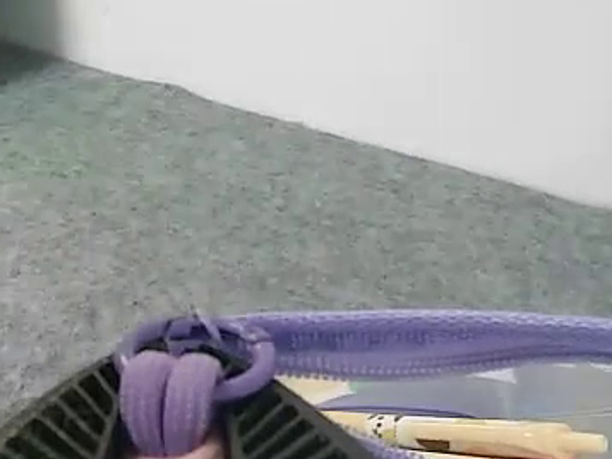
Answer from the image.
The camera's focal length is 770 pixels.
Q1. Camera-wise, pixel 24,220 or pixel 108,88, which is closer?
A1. It looks like pixel 24,220 is nearer.

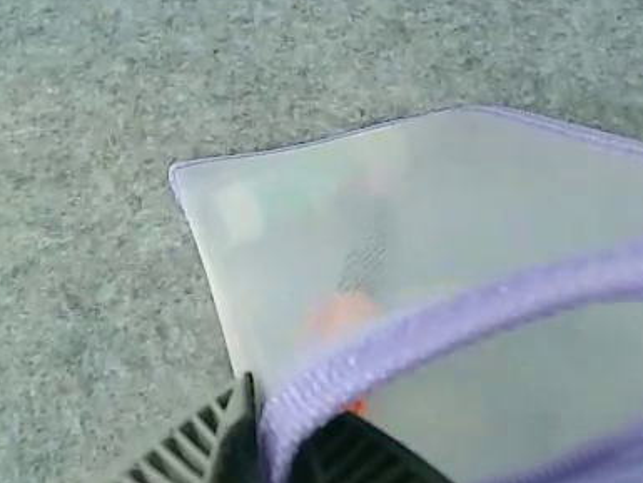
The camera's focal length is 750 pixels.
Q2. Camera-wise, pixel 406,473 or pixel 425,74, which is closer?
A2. It looks like pixel 406,473 is nearer.

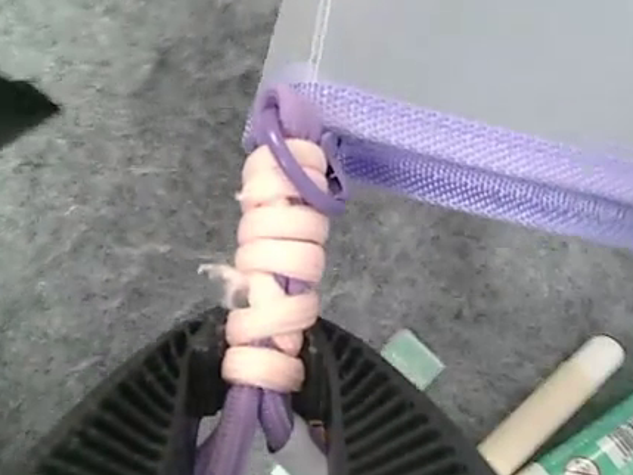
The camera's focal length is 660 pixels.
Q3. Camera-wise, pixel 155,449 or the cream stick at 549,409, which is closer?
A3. It looks like pixel 155,449 is nearer.

